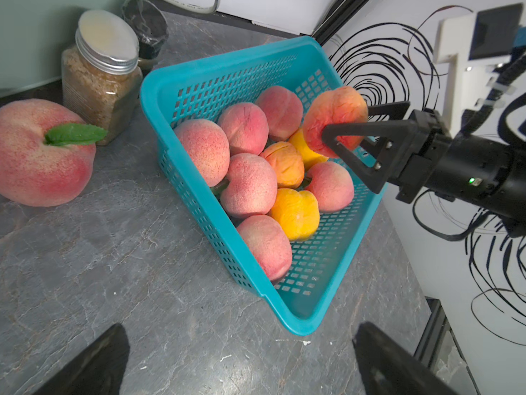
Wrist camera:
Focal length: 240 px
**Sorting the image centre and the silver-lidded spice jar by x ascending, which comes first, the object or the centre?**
the object

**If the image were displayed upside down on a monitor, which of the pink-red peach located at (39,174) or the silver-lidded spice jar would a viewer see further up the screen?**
the pink-red peach

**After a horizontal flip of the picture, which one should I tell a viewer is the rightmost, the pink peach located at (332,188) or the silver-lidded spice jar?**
the silver-lidded spice jar

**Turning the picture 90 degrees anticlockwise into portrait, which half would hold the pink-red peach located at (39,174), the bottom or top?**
bottom

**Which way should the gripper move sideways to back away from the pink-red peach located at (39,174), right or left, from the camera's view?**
right

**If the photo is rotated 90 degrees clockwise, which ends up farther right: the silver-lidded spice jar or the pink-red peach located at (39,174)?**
the silver-lidded spice jar

